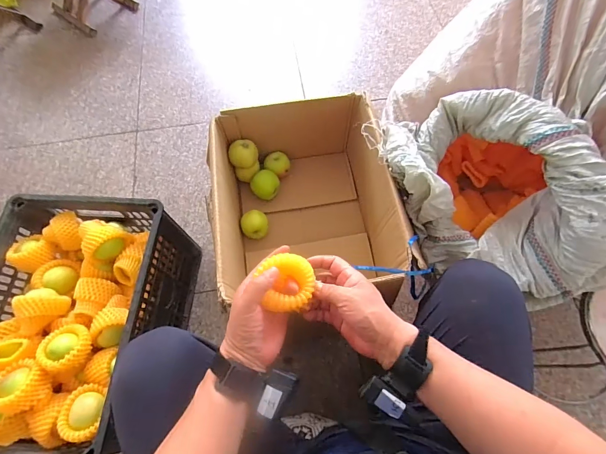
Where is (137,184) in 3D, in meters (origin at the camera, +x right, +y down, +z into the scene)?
(-0.557, -0.141, 1.117)

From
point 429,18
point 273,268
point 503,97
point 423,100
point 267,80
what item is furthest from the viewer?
point 429,18

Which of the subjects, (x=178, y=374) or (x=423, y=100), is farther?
(x=423, y=100)

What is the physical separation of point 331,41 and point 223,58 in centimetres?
45.7

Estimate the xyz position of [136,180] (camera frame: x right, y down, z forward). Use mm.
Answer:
(-565, -158, 1124)

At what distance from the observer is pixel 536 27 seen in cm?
60.5

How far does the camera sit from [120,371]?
448 mm

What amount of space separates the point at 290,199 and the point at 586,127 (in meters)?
0.579

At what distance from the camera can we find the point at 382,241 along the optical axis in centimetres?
67.0

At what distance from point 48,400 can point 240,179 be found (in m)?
0.569

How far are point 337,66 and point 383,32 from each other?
0.977ft

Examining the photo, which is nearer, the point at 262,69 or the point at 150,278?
the point at 150,278

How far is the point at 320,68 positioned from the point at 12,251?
1.165 m

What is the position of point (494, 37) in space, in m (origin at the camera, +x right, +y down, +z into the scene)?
(0.370, -0.366, 0.641)

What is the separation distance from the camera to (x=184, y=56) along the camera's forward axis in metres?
1.359

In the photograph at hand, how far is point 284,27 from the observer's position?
4.769 ft

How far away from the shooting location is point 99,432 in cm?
55.8

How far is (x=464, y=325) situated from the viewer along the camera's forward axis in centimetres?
46.5

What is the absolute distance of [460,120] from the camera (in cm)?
64.1

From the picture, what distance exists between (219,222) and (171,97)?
91.0 cm

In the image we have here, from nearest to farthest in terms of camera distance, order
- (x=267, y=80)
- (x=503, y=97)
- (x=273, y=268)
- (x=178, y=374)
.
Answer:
(x=273, y=268), (x=178, y=374), (x=503, y=97), (x=267, y=80)

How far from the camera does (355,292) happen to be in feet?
1.368

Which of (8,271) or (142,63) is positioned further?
(142,63)
